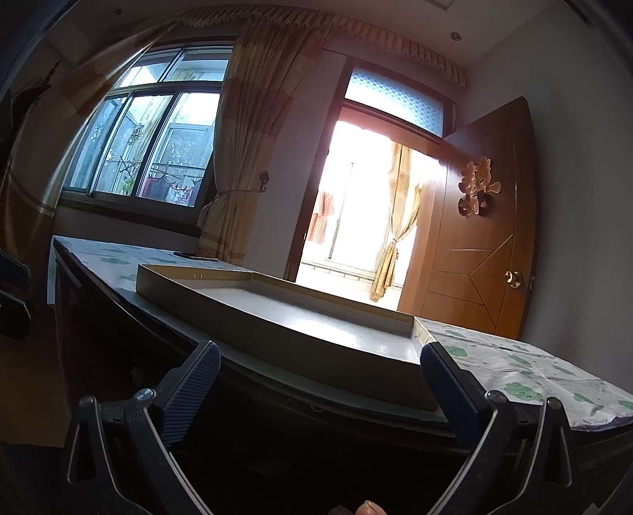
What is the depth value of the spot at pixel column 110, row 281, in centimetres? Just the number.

18.0

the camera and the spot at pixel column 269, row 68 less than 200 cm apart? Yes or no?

Yes

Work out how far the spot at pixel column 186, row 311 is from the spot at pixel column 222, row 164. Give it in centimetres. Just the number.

112.5

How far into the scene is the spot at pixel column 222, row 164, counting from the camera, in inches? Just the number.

41.7

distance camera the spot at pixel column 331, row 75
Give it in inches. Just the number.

46.9

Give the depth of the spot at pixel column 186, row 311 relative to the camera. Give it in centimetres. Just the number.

16.3

